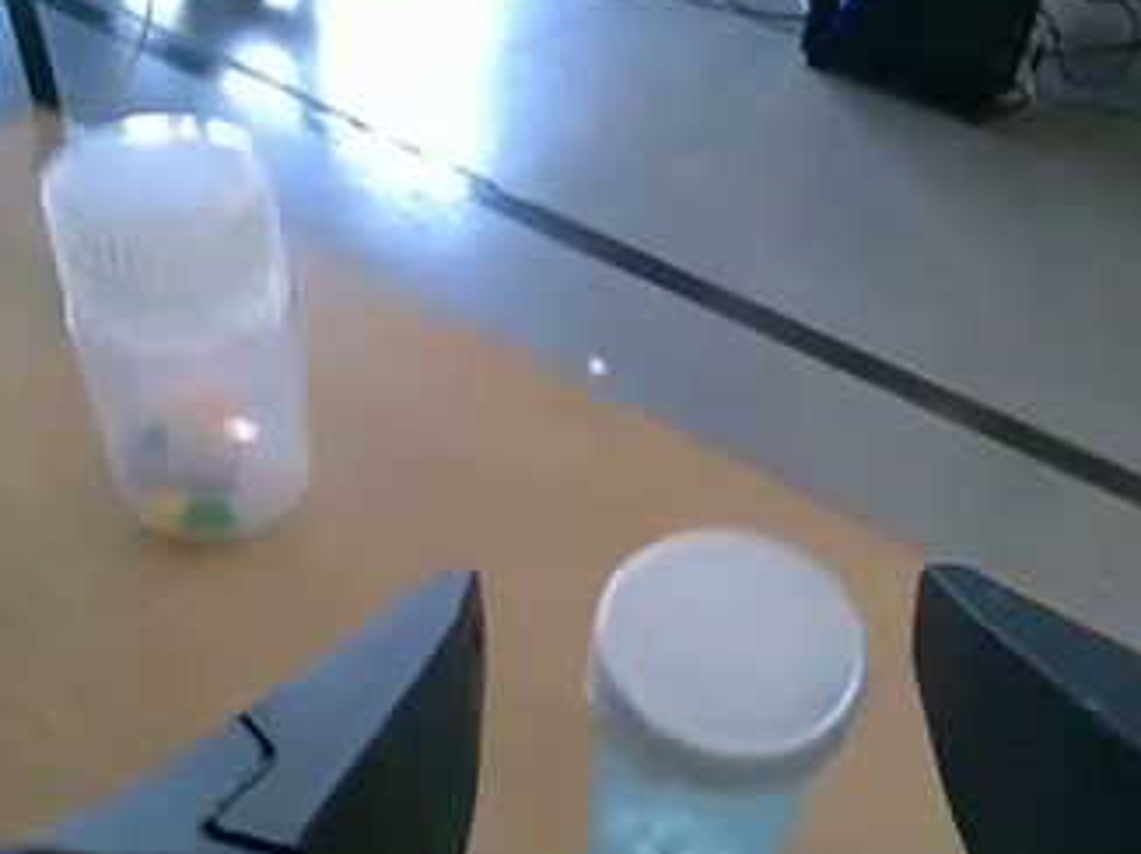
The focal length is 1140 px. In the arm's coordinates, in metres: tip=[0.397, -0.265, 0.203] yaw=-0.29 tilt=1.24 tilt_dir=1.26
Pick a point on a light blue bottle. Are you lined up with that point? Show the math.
Light blue bottle: at (691, 806)
Going straight down, the gripper lands at: (721, 610)
Gap right in the picture ≈ -0.002 m
Gap up in the picture ≈ -0.011 m
Picture right, in the arm's axes = (cos(yaw), sin(yaw)) = (cos(-0.29), sin(-0.29)) = (0.958, -0.286)
Picture up, in the arm's axes = (-sin(yaw), cos(yaw)) = (0.286, 0.958)
Move = gap right * picture right + gap up * picture up = -0.002 * (0.958, -0.286) + (-0.011) * (0.286, 0.958) = (-0.005, -0.010) m
New position = tip + move = (0.397, -0.265) + (-0.005, -0.010) = (0.392, -0.275) m
Distance to move = sqrt((-0.005)^2 + (-0.010)^2) = 0.011 m
Lined up (within 0.02 m)? 0.011 < 0.02, so yes
